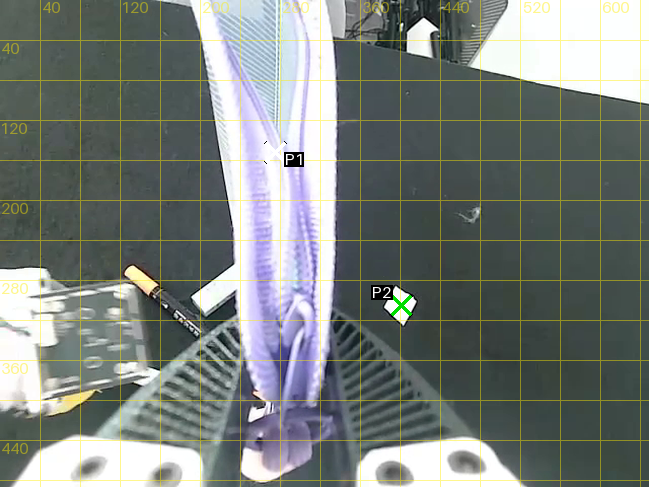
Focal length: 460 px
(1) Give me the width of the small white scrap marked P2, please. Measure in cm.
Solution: 2.2
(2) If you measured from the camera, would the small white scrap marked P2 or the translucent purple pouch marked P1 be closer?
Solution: translucent purple pouch
